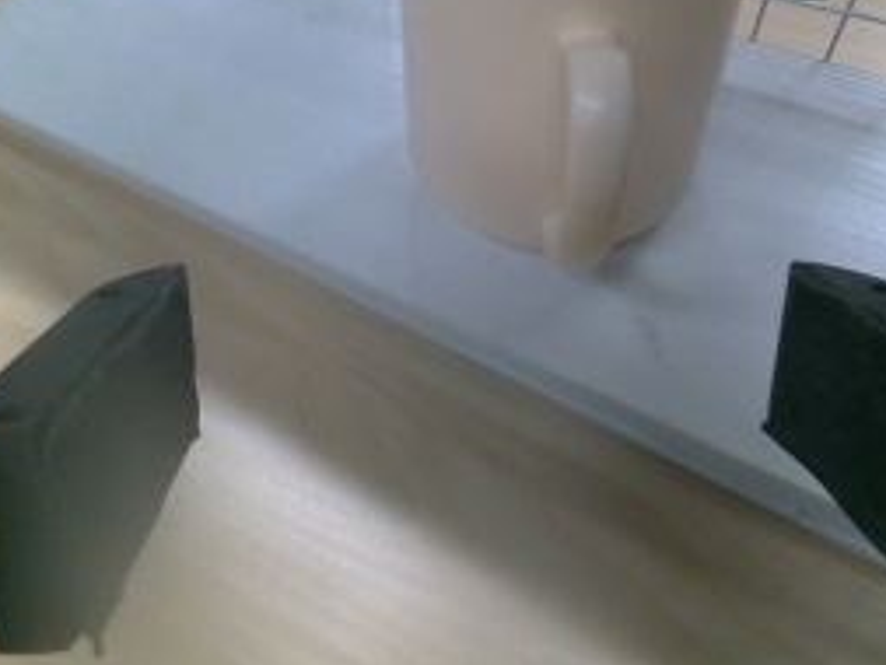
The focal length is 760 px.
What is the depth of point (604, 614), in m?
0.167
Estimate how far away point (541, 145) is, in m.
0.175
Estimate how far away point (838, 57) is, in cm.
27.6
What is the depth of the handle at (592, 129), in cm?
16.1
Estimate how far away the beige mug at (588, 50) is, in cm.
17.5
